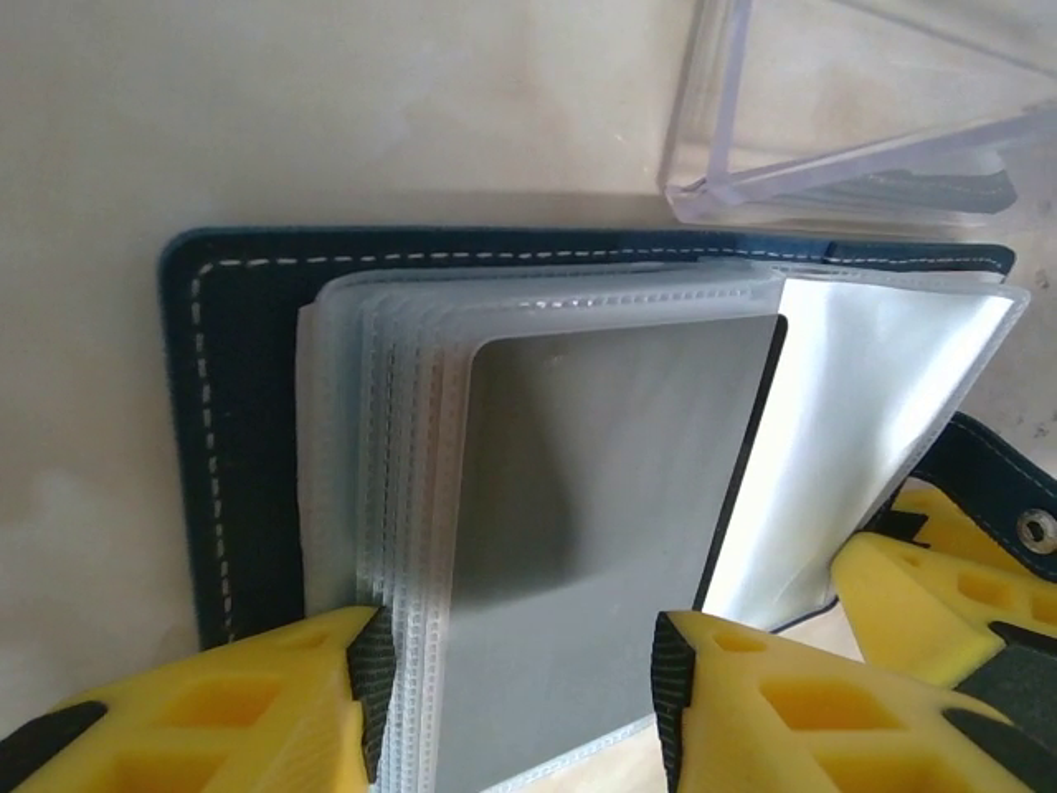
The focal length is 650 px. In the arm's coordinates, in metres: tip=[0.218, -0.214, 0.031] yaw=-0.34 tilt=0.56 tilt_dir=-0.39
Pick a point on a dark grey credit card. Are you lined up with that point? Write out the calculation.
Dark grey credit card: at (611, 496)
Going straight down, the gripper lands at: (512, 625)
Offset right in the image ≈ 0.017 m
Offset up in the image ≈ 0.018 m
Image right, in the arm's axes = (cos(yaw), sin(yaw)) = (cos(-0.34), sin(-0.34)) = (0.943, -0.333)
Image up, in the arm's axes = (-sin(yaw), cos(yaw)) = (0.333, 0.943)
Move = offset right · image right + offset up · image up = 0.017 · (0.943, -0.333) + 0.018 · (0.333, 0.943) = (0.022, 0.011) m
Goal = tip + move = (0.218, -0.214) + (0.022, 0.011) = (0.240, -0.203) m
Length of the move = √(0.022² + 0.011²) = 0.025 m
Lined up (within 0.02 m)? 0.025 ≥ 0.02, so no
